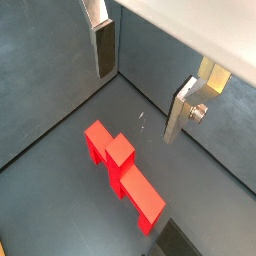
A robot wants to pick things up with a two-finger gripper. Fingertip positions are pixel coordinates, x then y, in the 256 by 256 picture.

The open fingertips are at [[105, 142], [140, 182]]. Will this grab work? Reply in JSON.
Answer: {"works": true}

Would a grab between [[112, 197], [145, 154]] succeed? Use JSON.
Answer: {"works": true}

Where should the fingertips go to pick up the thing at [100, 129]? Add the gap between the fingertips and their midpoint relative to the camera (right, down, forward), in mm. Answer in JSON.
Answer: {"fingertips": [[102, 166], [137, 159]], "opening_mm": 55, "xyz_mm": [-7, 39, 241]}

